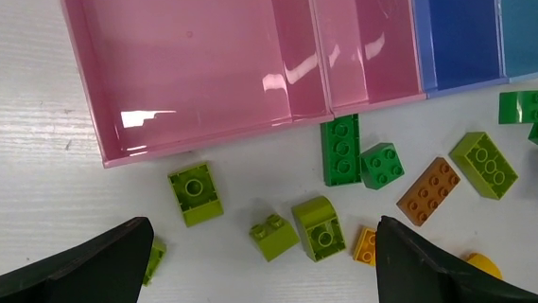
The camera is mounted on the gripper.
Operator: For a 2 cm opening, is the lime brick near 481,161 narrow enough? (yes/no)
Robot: no
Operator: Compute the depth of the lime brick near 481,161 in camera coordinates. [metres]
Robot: The camera is 0.351 m from the lime brick near 481,161.
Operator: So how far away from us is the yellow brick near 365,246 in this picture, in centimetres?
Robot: 33.9 cm, roughly.
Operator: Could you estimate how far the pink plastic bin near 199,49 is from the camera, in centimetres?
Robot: The pink plastic bin near 199,49 sits about 29.0 cm away.
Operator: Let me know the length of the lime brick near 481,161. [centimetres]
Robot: Around 6.9 cm long.
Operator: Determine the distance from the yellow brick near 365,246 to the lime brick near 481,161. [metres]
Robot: About 0.140 m apart.
